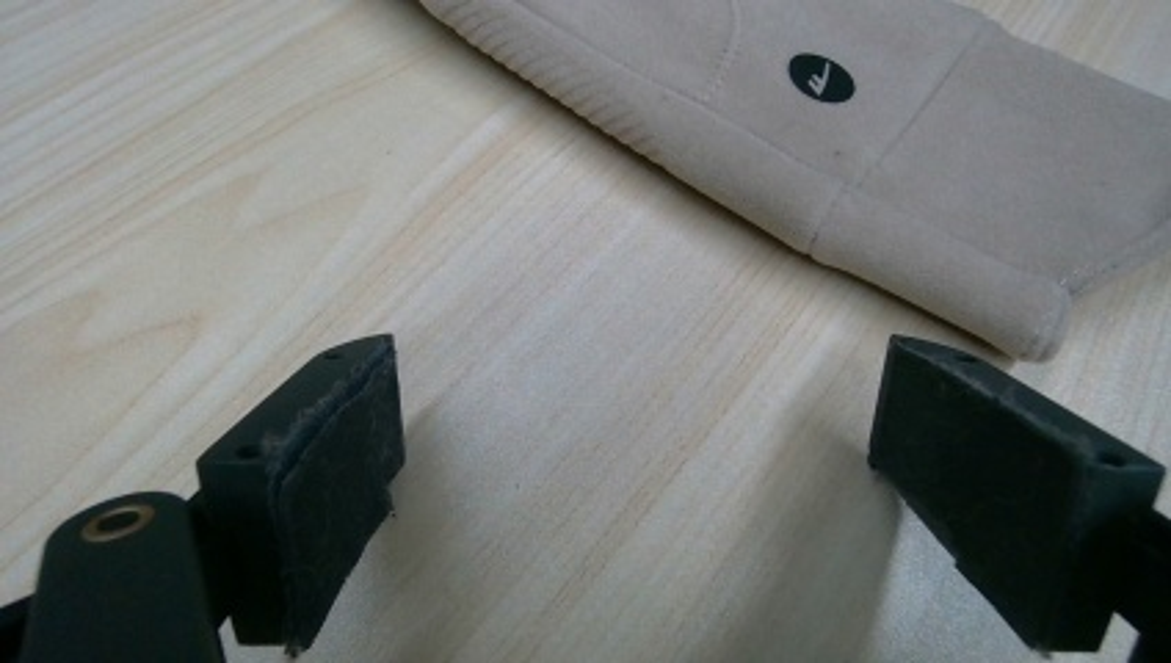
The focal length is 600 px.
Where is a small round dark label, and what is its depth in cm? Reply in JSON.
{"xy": [824, 78], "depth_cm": 12.9}
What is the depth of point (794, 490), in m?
0.103
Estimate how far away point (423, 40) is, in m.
0.155
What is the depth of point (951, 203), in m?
0.118
